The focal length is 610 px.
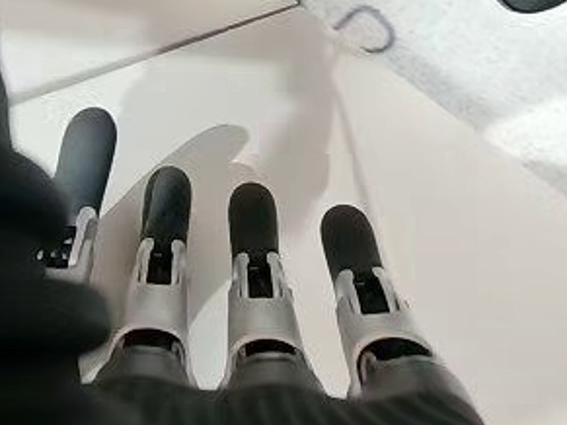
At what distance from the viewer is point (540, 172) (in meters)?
0.600

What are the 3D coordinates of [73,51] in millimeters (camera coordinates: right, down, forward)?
(-69, -52, 190)

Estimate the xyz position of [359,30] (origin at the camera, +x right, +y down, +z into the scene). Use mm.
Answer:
(72, -170, 569)

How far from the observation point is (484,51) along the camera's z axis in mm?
565

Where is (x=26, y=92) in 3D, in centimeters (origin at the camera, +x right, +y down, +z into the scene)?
(-6.9, -3.1, 15.5)

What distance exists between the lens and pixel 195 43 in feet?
0.886

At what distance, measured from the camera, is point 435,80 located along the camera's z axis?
58.1 cm

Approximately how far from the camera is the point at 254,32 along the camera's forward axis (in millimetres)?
349

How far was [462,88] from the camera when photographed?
0.580 meters

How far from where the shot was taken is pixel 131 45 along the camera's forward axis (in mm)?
223

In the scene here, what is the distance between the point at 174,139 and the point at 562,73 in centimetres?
47.3

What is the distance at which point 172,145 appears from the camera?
18.7 centimetres

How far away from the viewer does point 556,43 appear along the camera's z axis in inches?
21.92
